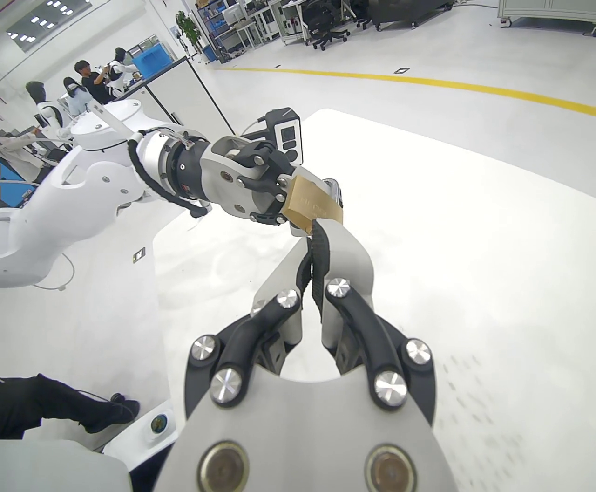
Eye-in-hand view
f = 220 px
- Determine whether the point at (418, 287) is positioned at a distance of less than 540mm from the camera. Format: JSON
- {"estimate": true}
- What's the camera depth reading for the point at (517, 438) (millimetres)? Format: JSON
- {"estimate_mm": 155}
- Depth to the point at (78, 257), please. (in millimetres) Format: JSON
- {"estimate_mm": 2400}
- Quick check: how far is the point at (517, 438) from the point at (481, 184) (millimetres)? Format: JSON
- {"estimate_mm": 296}
- how far away is the point at (78, 257) from the point at (418, 287)
(in millimetres) Format: JSON
- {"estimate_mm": 3457}
- Would you say the point at (481, 184) or the point at (431, 80) is farther from the camera? Format: JSON
- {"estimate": "point at (431, 80)"}
- What distance is the point at (481, 359) from the camera at (millimetres)? Format: JSON
- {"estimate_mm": 198}
